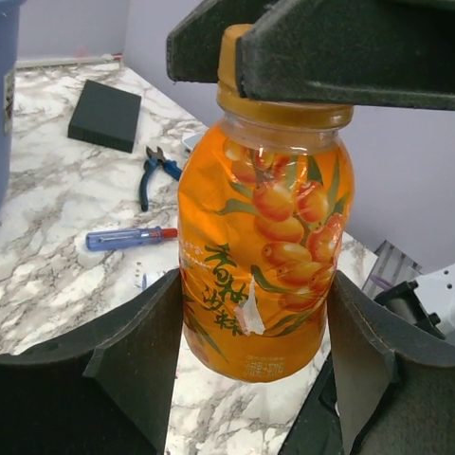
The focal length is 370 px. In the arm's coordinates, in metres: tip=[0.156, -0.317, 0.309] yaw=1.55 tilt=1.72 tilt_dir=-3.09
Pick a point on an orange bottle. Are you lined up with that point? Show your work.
Orange bottle: at (261, 227)
Spot straight below the gripper: (256, 279)
Error right in the image ≈ -0.016 m
Error up in the image ≈ -0.025 m, after correcting for the viewing angle (in raw pixels, the point is above the landing spot)
Image right, in the arm's axes = (cos(yaw), sin(yaw)) = (cos(1.55), sin(1.55)) = (0.021, 1.000)
Image up, in the arm's axes = (-sin(yaw), cos(yaw)) = (-1.000, 0.021)
Move = error right · image right + error up · image up = -0.016 · (0.021, 1.000) + (-0.025) · (-1.000, 0.021) = (0.025, -0.017) m
Goal = tip + move = (0.156, -0.317) + (0.025, -0.017) = (0.181, -0.334) m
Length of the move = √(0.025² + (-0.017)²) = 0.030 m
Lined up (within 0.02 m)? 0.030 ≥ 0.02, so no
